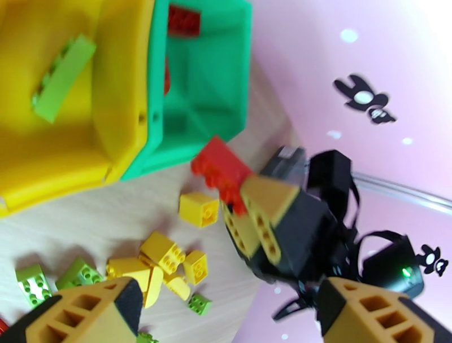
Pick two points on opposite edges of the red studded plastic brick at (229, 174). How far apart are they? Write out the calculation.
True size ~ 2.8 cm
Edge pixels: (216, 188), (242, 162)
Size in the image = sqrt((242 - 216)**2 + (188 - 162)**2) = 37 px
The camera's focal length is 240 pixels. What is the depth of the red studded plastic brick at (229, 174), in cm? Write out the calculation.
Distance = focal length * true size / size in the image = 240 * 2.8 / 37 = 18.2 cm
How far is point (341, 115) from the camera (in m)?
0.430
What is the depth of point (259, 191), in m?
0.168
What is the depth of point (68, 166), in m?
0.144
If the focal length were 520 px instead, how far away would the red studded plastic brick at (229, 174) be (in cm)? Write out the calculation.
Distance = focal length * true size / size in the image = 520 * 2.8 / 37 = 39.4 cm
